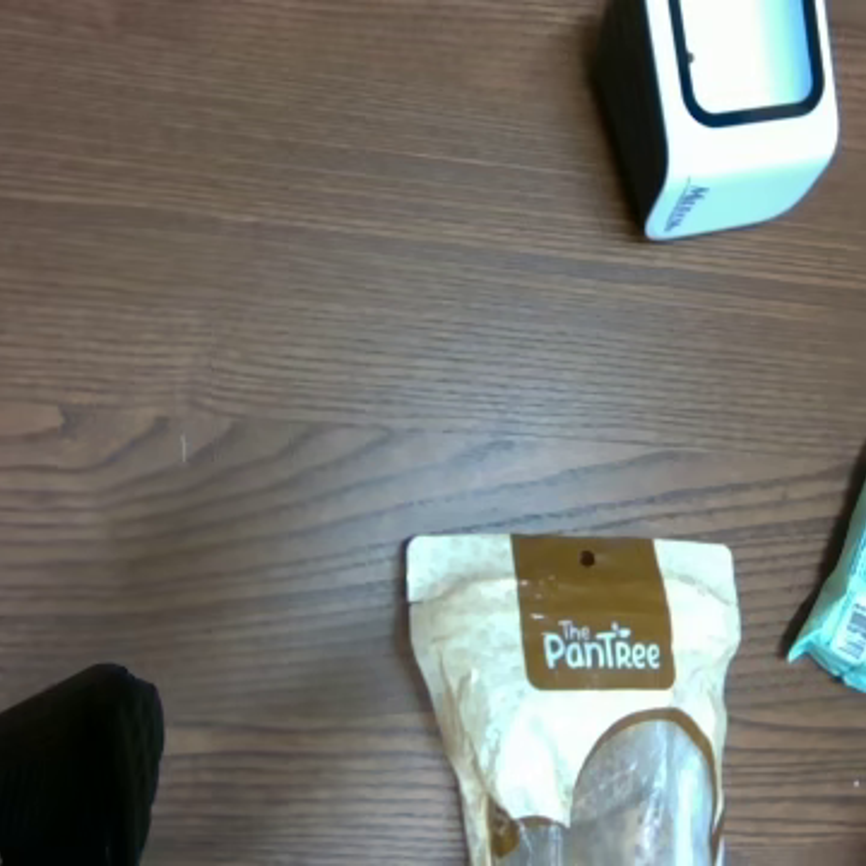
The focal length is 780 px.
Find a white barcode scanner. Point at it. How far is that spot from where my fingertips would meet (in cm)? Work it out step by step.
Where the fingertips would meet: at (515, 712), depth ≈ 9.5 cm
White barcode scanner: at (715, 80), depth ≈ 32.9 cm
Forward = object depth − fingertip depth = 32.9 − 9.5 = 23.4 cm
Right of the fingertips ≈ 8.2 cm
Down from the fingertips ≈ -18.4 cm
Distance = √(forward² + right² + down²) = √(23.4² + 8.2² + (-18.4)²) = 30.9 cm
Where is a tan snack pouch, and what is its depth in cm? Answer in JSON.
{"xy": [576, 629], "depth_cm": 31.6}
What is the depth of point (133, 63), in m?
0.34
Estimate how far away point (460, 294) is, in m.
0.36
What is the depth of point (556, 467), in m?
0.36
